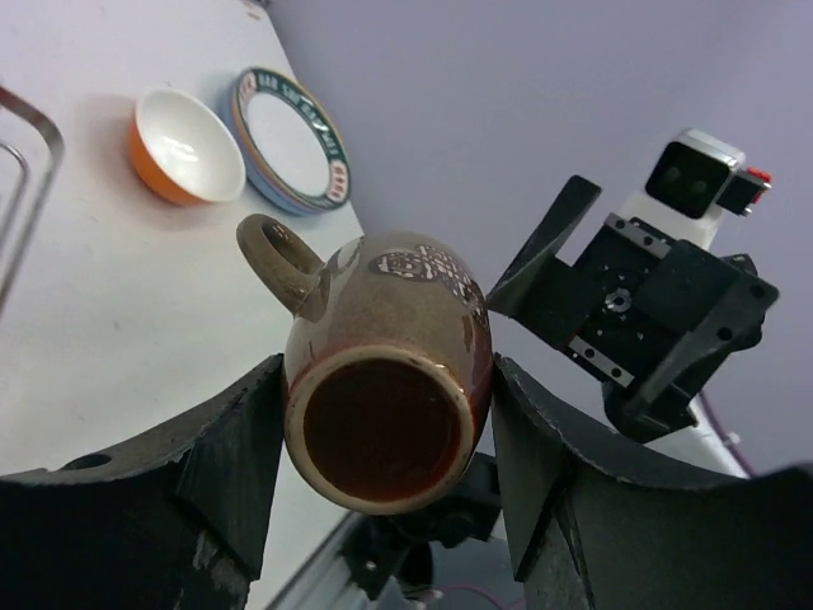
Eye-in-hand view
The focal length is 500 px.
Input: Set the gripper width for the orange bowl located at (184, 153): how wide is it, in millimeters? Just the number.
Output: 109
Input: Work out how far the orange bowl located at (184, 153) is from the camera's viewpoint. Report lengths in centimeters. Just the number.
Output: 49.9
